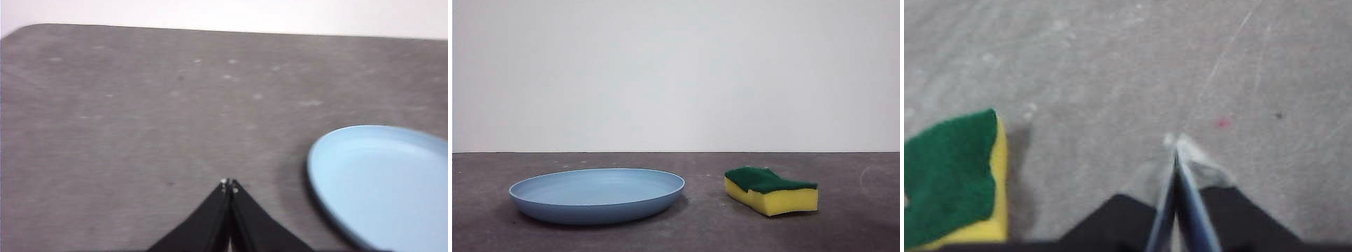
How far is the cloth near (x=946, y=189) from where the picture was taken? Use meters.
0.279

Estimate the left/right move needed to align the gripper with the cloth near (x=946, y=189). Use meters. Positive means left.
+0.135

